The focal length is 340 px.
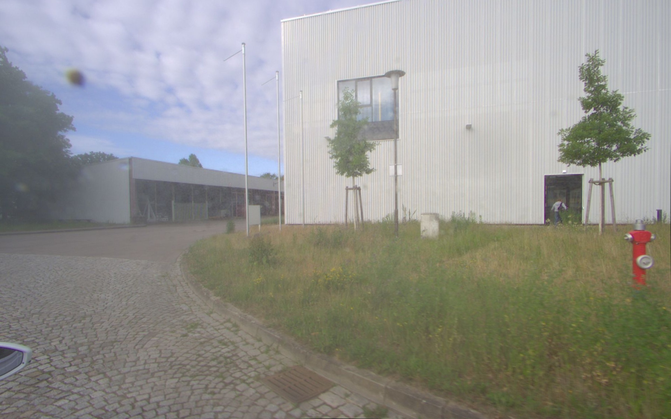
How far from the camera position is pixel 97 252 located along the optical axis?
37.1 feet

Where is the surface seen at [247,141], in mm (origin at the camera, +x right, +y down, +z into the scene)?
(-3841, -3104, 14963)

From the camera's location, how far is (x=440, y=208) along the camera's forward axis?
22.3 meters

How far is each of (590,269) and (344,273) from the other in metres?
4.86

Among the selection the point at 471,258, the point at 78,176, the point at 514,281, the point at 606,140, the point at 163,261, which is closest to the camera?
the point at 514,281

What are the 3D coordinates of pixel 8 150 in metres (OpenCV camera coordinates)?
(-20.34, -3.90, 21.29)

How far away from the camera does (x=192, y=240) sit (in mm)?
15514

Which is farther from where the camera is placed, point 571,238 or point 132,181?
point 132,181

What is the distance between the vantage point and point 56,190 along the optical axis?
3198cm

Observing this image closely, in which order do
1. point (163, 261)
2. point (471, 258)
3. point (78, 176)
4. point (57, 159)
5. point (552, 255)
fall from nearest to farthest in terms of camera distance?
1. point (552, 255)
2. point (471, 258)
3. point (163, 261)
4. point (57, 159)
5. point (78, 176)

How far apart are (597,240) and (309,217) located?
1805 centimetres

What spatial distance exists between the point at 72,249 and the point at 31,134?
1657 cm

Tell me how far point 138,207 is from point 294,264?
3003 centimetres

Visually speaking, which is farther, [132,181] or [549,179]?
[132,181]

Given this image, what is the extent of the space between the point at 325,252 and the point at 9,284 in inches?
270

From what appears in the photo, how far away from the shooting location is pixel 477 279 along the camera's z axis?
6134 millimetres

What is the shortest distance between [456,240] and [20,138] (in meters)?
29.3

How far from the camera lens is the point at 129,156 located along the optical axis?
29497mm

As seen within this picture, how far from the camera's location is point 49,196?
1269 inches

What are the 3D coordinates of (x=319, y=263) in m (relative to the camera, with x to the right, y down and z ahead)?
(-0.38, 1.08, 8.14)

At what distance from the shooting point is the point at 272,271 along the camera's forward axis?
22.0 feet

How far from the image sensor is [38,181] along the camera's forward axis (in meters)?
25.9

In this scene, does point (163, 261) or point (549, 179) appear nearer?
point (163, 261)
